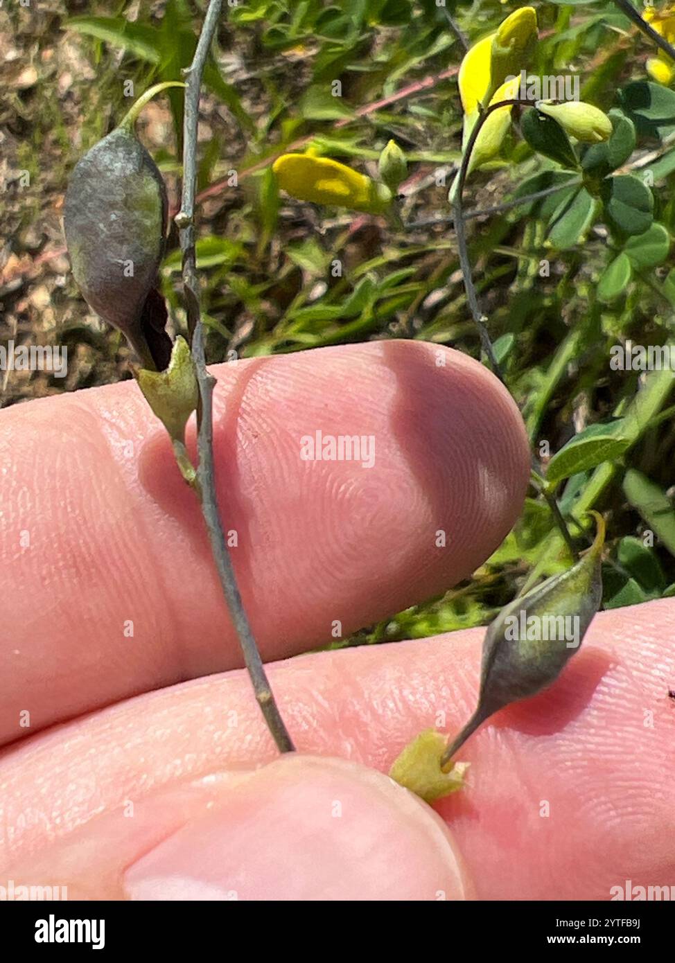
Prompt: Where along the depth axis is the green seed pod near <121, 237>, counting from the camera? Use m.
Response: The green seed pod near <121, 237> sits 0.092 m from the camera.

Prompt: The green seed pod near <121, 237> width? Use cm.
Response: Width-wise, the green seed pod near <121, 237> comes in at 0.6 cm.

